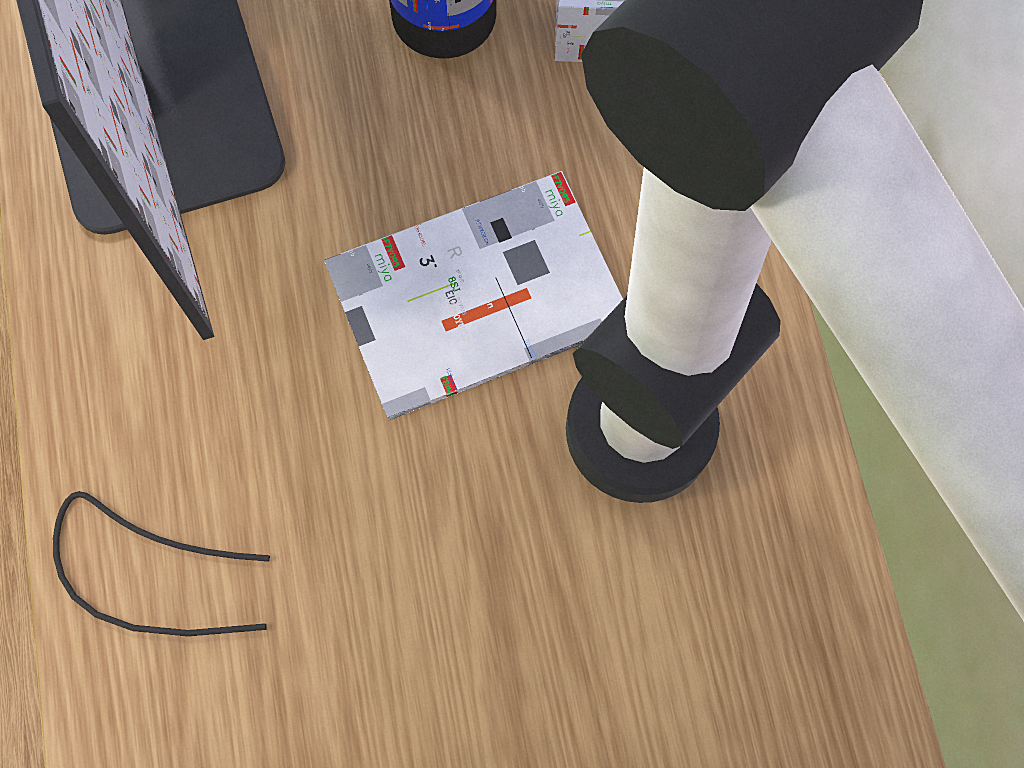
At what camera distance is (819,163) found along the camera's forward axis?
428 millimetres

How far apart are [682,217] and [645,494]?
38.3cm

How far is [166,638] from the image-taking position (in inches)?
34.17

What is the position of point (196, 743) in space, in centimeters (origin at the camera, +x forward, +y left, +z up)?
(84.7, 21.9, -24.9)

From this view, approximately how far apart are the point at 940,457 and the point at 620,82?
0.190 metres

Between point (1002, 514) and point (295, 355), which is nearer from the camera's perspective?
point (1002, 514)

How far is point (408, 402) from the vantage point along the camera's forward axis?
2.994 ft

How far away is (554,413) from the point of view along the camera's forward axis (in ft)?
3.022

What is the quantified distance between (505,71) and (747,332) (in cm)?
40.9

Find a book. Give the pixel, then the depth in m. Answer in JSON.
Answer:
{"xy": [474, 293], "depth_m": 0.939}

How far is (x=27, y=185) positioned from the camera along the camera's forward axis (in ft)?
3.188

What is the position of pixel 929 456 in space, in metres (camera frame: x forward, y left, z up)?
(0.478, -0.163, -0.028)

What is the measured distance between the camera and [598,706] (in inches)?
33.77

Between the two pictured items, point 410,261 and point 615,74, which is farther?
point 410,261

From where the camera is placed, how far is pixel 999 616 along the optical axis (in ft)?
3.779

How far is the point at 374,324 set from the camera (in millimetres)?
931

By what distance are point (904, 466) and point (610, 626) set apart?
573 millimetres
